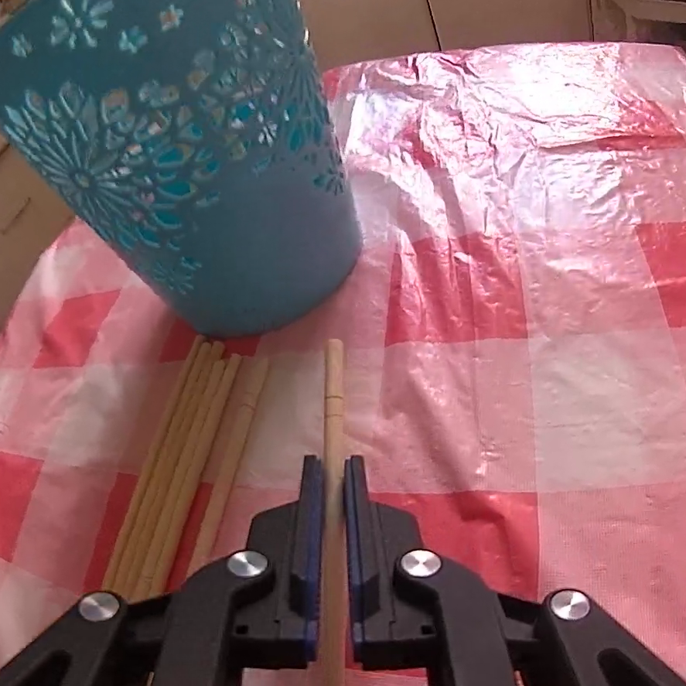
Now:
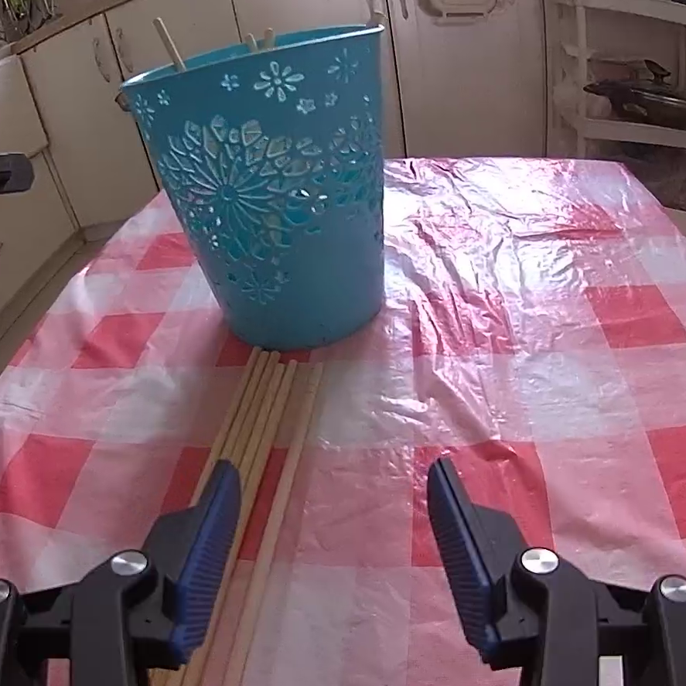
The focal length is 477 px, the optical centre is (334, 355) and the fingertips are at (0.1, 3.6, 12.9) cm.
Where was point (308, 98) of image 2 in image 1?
[133, 28]
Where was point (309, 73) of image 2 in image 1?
out of view
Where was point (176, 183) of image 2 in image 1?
[38, 173]
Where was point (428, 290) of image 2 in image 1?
[417, 237]
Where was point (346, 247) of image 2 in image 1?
[269, 207]
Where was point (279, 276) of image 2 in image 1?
[185, 262]
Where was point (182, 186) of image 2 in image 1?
[44, 176]
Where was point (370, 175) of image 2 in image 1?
[281, 104]
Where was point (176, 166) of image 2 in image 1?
[26, 155]
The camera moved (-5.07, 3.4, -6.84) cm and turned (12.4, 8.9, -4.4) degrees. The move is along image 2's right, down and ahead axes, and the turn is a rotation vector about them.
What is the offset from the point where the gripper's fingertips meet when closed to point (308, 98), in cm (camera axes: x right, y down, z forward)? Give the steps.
In image 1: (133, 28)
Lens distortion: too large to triangulate
Depth ≈ 16.8 cm
Right of the camera ≈ -1.0 cm
Down from the camera ≈ -10.1 cm
From the fingertips = (right, down, depth) − fingertips = (-1.0, -10.1, 16.8) − (0.1, 3.6, 12.9) = (-1.1, -13.7, 3.9) cm
Between the fingers? no
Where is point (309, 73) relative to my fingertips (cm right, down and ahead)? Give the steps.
In image 1: out of view, so can't triangulate
Depth ≈ 16.1 cm
Right of the camera ≈ -1.0 cm
Down from the camera ≈ -10.9 cm
From the fingertips = (right, down, depth) − fingertips = (-1.0, -10.9, 16.1) − (0.1, 3.6, 12.9) = (-1.1, -14.5, 3.2) cm
Between the fingers? no
